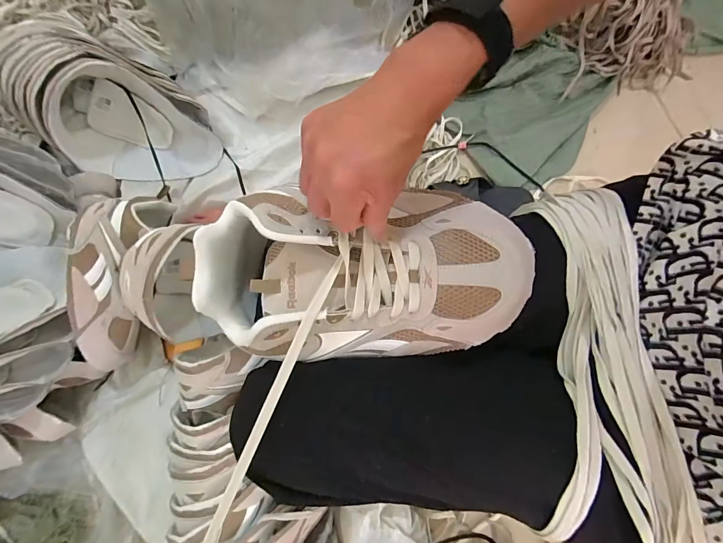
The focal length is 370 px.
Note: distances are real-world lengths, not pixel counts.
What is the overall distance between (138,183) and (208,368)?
0.406 metres

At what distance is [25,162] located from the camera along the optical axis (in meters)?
0.560

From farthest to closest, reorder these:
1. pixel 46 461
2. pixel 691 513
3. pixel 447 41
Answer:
pixel 46 461 > pixel 691 513 > pixel 447 41

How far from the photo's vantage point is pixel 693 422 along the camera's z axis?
269 mm

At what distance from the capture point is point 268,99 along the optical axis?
2.231 feet

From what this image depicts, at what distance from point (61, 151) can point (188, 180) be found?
0.196m

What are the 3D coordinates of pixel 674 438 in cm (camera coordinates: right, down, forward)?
(23.2, 12.3, 27.6)

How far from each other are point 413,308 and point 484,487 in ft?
0.496

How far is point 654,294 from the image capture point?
0.292 meters

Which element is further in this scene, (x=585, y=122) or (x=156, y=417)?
(x=585, y=122)

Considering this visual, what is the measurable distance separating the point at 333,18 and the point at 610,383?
712mm

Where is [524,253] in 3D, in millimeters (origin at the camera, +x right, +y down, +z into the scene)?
(130, -14, 296)

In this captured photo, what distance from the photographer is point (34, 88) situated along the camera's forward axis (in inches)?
22.54

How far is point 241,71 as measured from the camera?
2.236 feet

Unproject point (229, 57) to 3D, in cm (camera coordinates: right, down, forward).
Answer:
(-24.4, -39.5, 68.5)

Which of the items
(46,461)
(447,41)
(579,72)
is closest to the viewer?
(447,41)

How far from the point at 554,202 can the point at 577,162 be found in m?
0.471

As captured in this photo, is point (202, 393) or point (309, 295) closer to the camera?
point (309, 295)

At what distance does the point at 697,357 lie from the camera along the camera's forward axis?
0.257 meters

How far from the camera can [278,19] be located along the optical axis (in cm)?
63.4

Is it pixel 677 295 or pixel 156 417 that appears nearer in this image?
pixel 677 295

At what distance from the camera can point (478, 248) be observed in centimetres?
28.9

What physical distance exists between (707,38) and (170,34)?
1.053m
